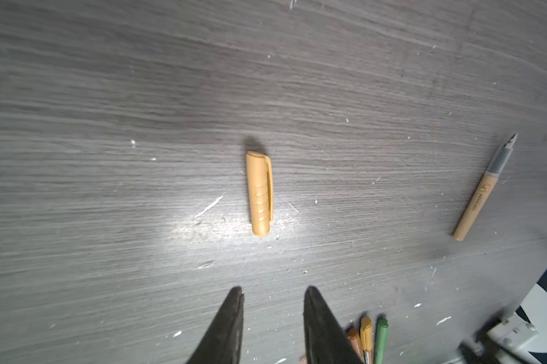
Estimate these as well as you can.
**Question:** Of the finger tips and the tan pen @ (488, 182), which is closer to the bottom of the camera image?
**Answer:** the finger tips

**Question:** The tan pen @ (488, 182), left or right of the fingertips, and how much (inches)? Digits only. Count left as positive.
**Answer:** -9.3

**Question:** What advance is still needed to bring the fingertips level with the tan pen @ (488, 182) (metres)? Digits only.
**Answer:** 0.138

